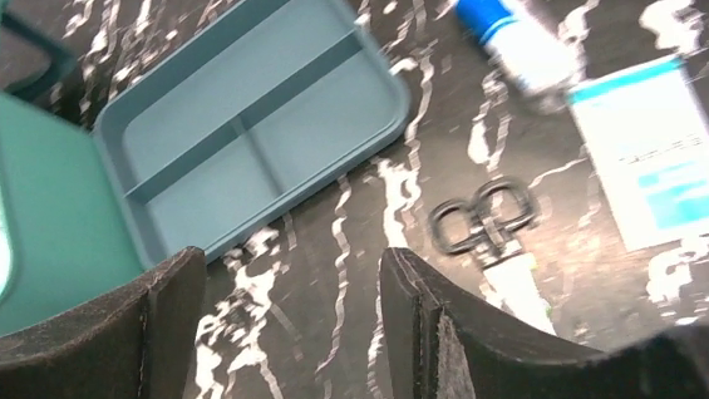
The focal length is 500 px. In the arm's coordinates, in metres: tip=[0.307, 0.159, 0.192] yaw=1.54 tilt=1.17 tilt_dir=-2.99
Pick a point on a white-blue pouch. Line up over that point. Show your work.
White-blue pouch: at (639, 117)
Spot straight below the gripper: (405, 292)
Error right in the image ≈ 0.140 m
Error up in the image ≈ 0.094 m
Image right, in the arm's axes = (cos(yaw), sin(yaw)) = (cos(1.54), sin(1.54)) = (0.031, 1.000)
Image up, in the arm's axes = (-sin(yaw), cos(yaw)) = (-1.000, 0.031)
Move = error right × image right + error up × image up = 0.140 × (0.031, 1.000) + 0.094 × (-1.000, 0.031) = (-0.090, 0.143) m
Target = tip + move = (0.307, 0.159) + (-0.090, 0.143) = (0.217, 0.302) m
Length of the move = √((-0.090)² + 0.143²) = 0.169 m
Lined up to begin with (within 0.02 m)? 0.169 ≥ 0.02, so no
